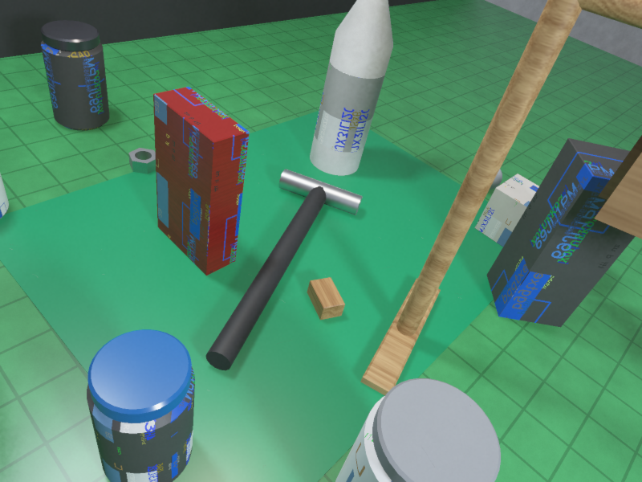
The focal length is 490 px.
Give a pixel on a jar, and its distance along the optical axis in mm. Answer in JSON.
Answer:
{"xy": [75, 74], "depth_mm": 625}

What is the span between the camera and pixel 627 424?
49.2 cm

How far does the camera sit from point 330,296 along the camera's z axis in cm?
51.3

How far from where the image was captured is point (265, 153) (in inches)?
28.63

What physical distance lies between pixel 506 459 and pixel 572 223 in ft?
0.748

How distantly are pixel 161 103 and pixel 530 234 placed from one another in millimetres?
398

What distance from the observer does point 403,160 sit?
0.791 m

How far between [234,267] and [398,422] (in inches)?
11.60

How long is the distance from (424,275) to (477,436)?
0.175 meters

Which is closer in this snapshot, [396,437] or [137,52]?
[396,437]

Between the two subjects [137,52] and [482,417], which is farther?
[137,52]

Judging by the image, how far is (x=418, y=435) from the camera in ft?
0.975

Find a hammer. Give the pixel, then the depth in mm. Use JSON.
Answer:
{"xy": [278, 262], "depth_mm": 529}

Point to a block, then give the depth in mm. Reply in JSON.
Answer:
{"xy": [325, 298], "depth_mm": 510}

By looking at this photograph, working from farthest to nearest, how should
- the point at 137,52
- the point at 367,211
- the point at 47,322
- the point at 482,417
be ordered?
the point at 137,52 → the point at 367,211 → the point at 47,322 → the point at 482,417

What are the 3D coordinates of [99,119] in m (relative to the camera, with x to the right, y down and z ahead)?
(-0.307, -0.168, 0.682)

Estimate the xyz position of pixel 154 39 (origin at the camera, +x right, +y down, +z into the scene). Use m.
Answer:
(-0.321, -0.388, 0.950)

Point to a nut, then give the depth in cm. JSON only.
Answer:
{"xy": [142, 161], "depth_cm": 62.9}

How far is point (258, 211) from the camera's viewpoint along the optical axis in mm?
626

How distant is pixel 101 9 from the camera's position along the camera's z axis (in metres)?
0.854

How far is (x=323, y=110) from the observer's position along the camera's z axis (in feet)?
2.221
